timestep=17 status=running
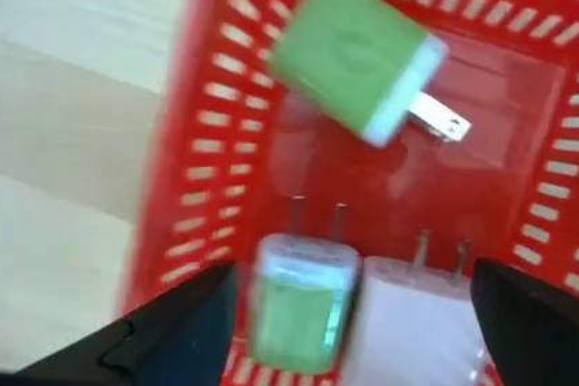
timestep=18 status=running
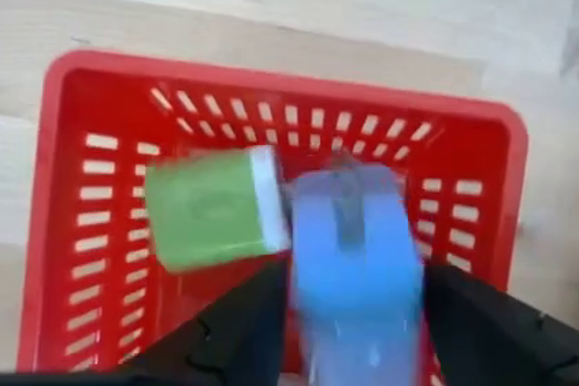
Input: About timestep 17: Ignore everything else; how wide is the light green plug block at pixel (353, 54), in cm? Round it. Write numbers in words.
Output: Four centimetres.
